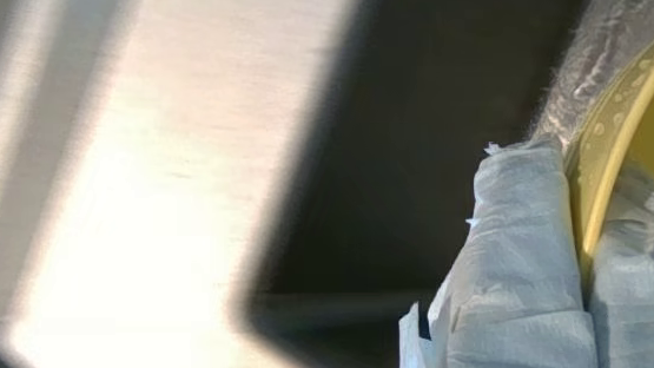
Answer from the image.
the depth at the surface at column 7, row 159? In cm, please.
47.1

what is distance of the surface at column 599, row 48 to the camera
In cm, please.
53.4

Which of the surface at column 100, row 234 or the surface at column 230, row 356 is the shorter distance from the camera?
surface at column 230, row 356

